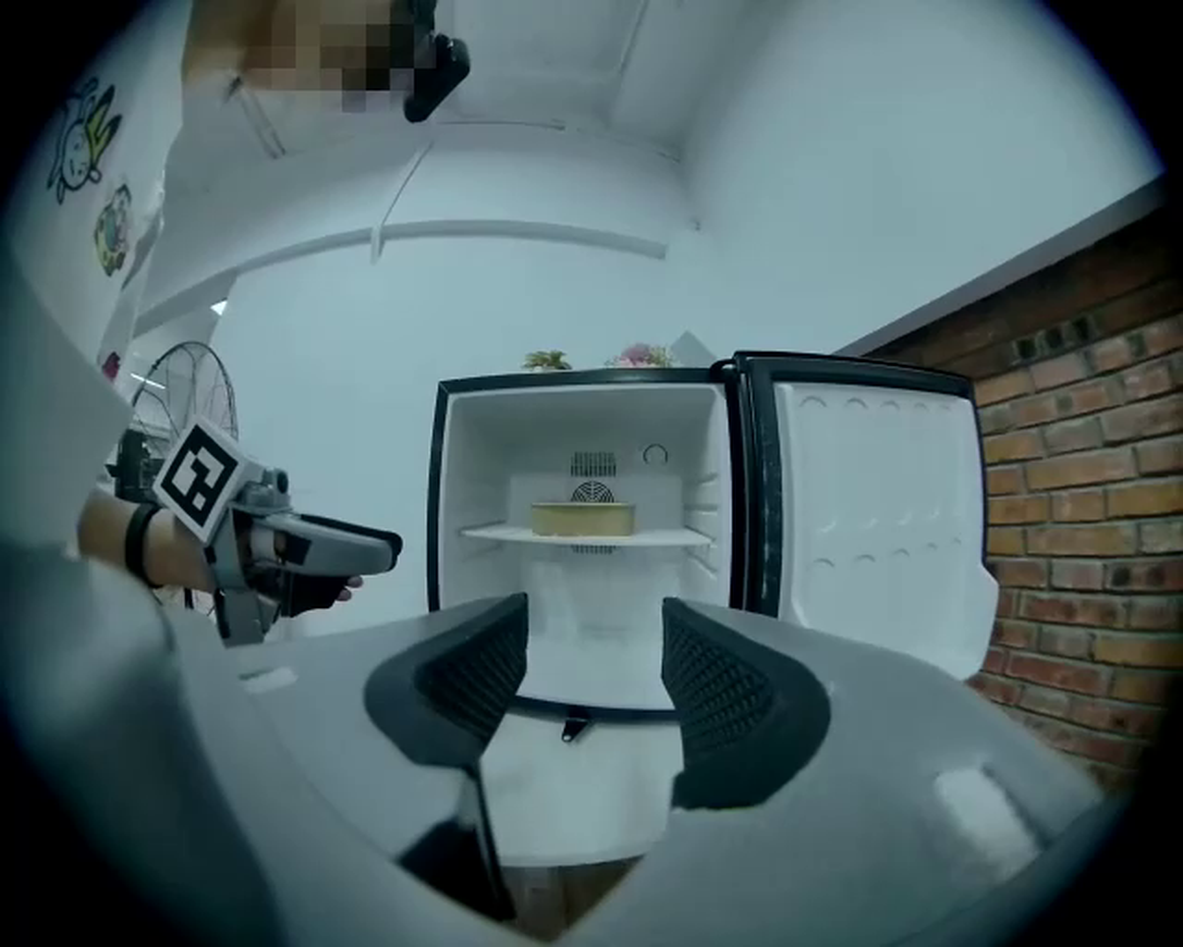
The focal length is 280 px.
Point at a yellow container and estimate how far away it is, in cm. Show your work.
Location: (548, 518)
Endpoints: (533, 519), (634, 519)
Span in pixels = 634 − 533 = 101 px
Real span ≈ 14.7 cm
Distance from the camera = focal length × real span / span in pixels = 280 × 14.7 / 101 = 40.8 cm
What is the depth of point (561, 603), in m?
0.51
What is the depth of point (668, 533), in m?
0.43
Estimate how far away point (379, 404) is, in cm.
76.0
